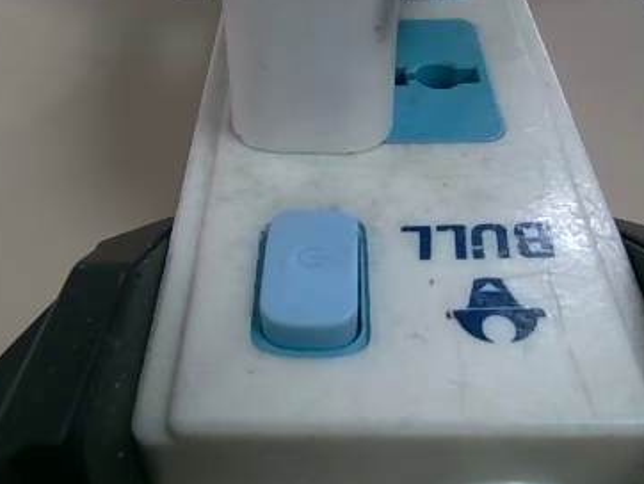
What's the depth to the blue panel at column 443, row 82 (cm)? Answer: around 11.3 cm
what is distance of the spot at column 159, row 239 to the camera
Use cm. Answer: around 9.1 cm
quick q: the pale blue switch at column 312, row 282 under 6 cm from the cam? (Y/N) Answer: N
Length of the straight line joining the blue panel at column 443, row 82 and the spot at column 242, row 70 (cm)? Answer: around 3.8 cm
